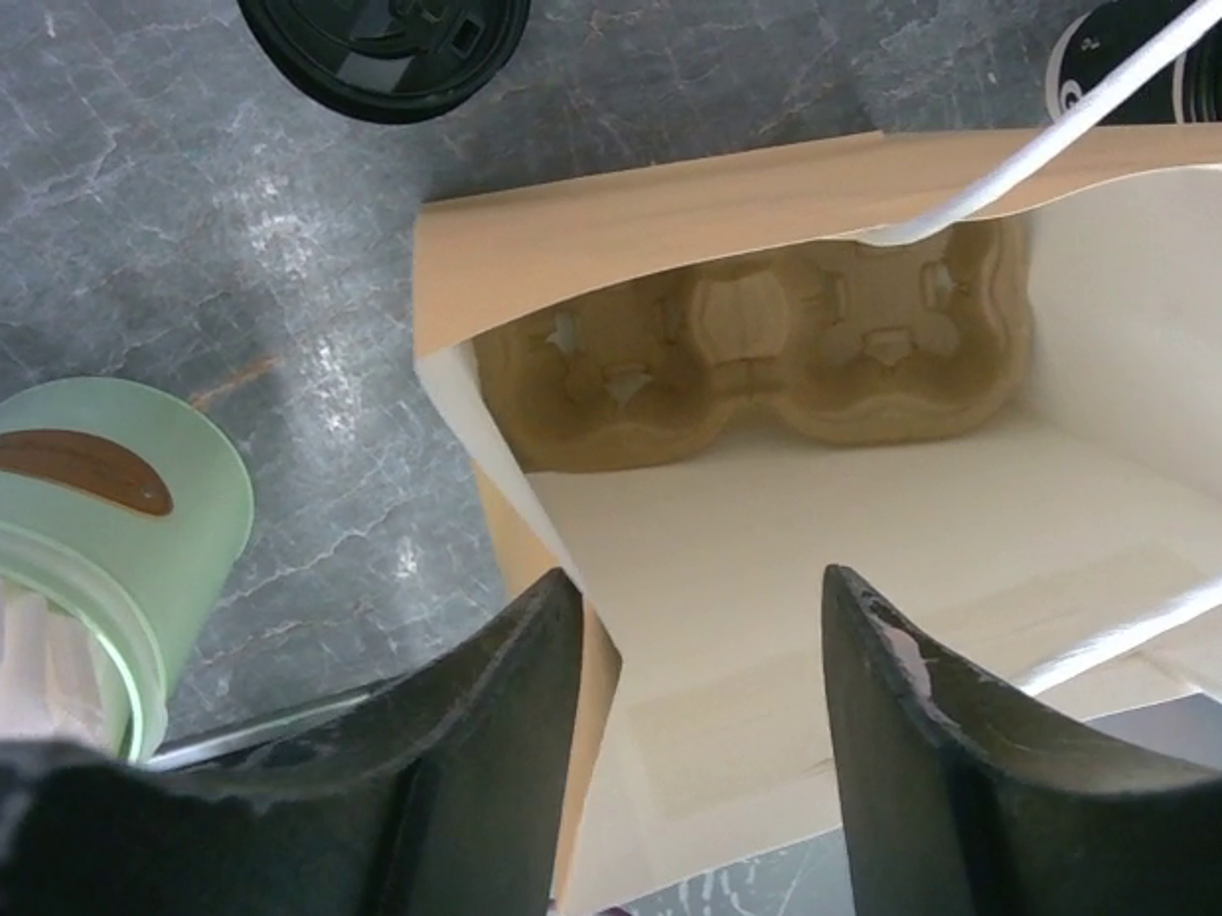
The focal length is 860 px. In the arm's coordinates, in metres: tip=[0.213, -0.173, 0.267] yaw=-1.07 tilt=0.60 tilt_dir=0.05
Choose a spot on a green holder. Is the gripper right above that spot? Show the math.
Green holder: pixel (77, 504)
Where the gripper would land: (539, 333)
Gap right in the image ≈ -0.150 m
Gap up in the image ≈ -0.024 m
Image right, in the arm's axes = (cos(yaw), sin(yaw)) = (cos(-1.07), sin(-1.07)) = (0.480, -0.877)
Image up, in the arm's axes = (-sin(yaw), cos(yaw)) = (0.877, 0.480)
Move = gap right × image right + gap up × image up = -0.150 × (0.480, -0.877) + (-0.024) × (0.877, 0.480) = (-0.093, 0.120) m
Goal = tip + move = (0.213, -0.173) + (-0.093, 0.120) = (0.120, -0.053) m
Distance to move = √((-0.093)² + 0.120²) = 0.152 m
Lined up (within 0.02 m)? 0.152 ≥ 0.02, so no
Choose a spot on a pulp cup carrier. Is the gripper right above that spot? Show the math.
Pulp cup carrier: pixel (747, 348)
Where the gripper would land: (539, 333)
Gap right in the image ≈ 0.079 m
Gap up in the image ≈ -0.003 m
Image right, in the arm's axes = (cos(yaw), sin(yaw)) = (cos(-1.07), sin(-1.07)) = (0.480, -0.877)
Image up, in the arm's axes = (-sin(yaw), cos(yaw)) = (0.877, 0.480)
Move = gap right × image right + gap up × image up = 0.079 × (0.480, -0.877) + (-0.003) × (0.877, 0.480) = (0.035, -0.071) m
Goal = tip + move = (0.213, -0.173) + (0.035, -0.071) = (0.248, -0.244) m
Distance to move = √(0.035² + (-0.071)²) = 0.079 m
Lined up (within 0.02 m)? 0.079 ≥ 0.02, so no
